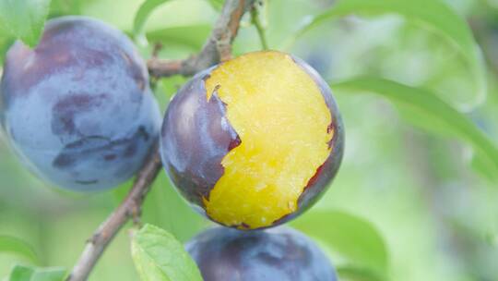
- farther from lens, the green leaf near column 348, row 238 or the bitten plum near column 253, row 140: The green leaf
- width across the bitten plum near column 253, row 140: 4.8 centimeters
